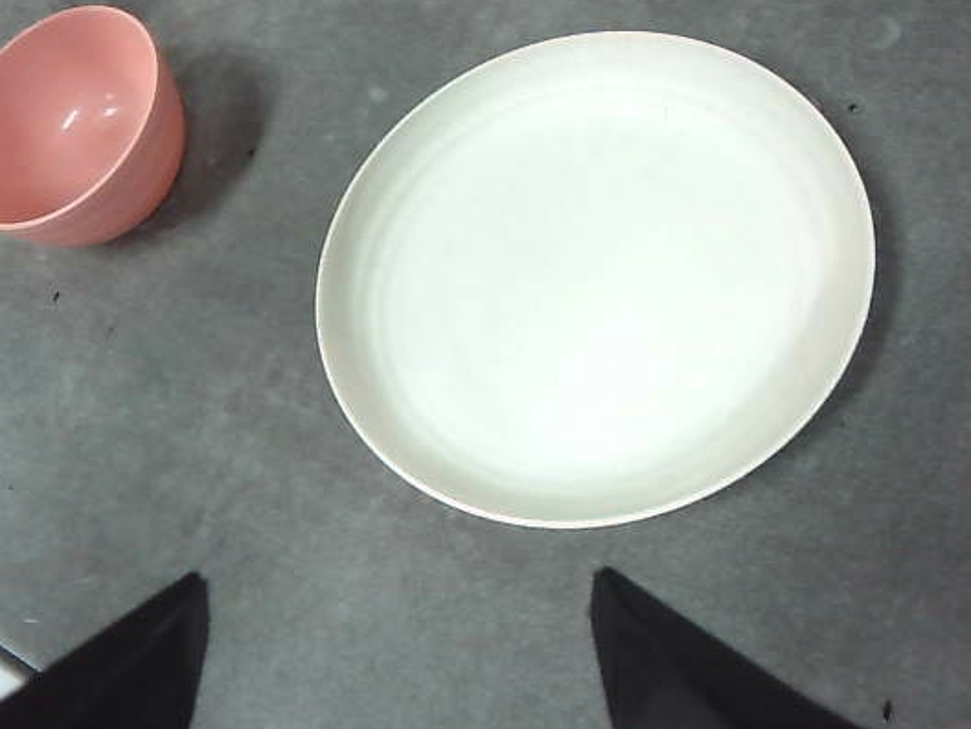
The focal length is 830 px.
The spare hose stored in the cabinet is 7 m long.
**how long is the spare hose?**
7 m

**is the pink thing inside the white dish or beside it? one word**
beside

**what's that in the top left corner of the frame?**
pink cup or small bowl

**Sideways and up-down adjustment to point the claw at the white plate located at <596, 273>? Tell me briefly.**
7.7cm to the right and 0.1cm up.

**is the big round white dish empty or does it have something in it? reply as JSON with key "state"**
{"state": "empty"}

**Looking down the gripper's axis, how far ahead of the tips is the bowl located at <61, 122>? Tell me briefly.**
The bowl located at <61, 122>: 34.3cm.

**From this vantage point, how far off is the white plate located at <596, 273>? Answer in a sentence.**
It's about 32.3cm away.

